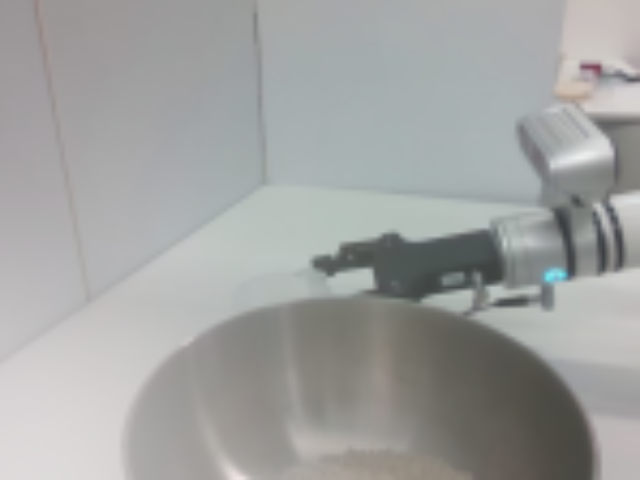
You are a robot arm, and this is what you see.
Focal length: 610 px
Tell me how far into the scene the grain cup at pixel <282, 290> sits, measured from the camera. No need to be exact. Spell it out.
Five hundred ninety-five millimetres

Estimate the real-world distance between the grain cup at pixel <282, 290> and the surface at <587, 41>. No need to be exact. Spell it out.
One thousand eight hundred seven millimetres

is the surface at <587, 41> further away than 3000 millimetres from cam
No

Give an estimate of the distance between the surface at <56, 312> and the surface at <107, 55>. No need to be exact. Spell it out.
Two hundred thirty-five millimetres

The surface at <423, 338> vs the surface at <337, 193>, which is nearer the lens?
The surface at <423, 338>

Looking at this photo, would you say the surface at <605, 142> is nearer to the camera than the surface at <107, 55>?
Yes

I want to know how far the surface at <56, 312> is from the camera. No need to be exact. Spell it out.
Five hundred forty-four millimetres

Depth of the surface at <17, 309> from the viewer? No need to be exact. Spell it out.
Five hundred millimetres

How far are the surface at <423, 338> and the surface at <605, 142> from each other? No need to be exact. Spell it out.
One hundred sixty-two millimetres

